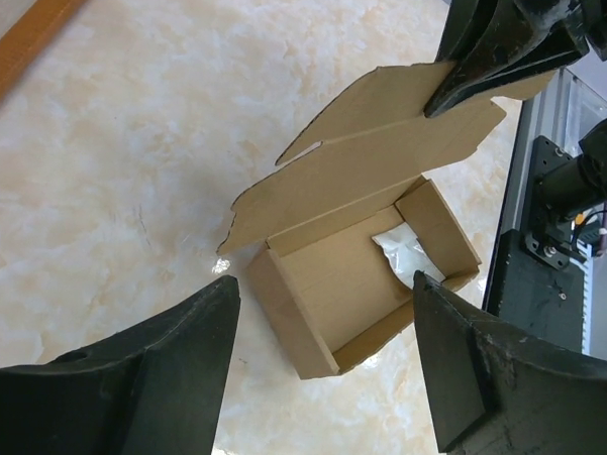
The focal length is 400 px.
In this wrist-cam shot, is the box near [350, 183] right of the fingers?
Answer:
Yes.
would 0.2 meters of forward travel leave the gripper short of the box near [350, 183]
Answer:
No.
